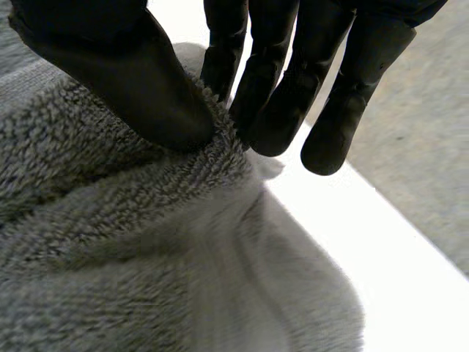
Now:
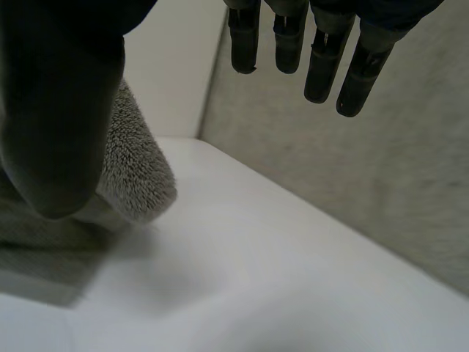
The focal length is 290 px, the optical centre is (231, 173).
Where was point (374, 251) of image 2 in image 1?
out of view
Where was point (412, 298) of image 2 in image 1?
out of view
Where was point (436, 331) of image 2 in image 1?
out of view
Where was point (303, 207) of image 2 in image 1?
[397, 218]
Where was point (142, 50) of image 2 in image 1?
out of view
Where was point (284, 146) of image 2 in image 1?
[394, 134]
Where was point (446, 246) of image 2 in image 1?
out of view
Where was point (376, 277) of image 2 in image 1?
out of view
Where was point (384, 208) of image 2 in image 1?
out of view
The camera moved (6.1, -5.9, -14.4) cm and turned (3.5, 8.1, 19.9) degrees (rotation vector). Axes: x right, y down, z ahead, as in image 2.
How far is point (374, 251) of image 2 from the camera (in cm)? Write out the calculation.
In image 1: out of view, so can't triangulate
Estimated depth: about 55.0 cm
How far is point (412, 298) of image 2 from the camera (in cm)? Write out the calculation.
In image 1: out of view, so can't triangulate
Estimated depth: about 44.8 cm
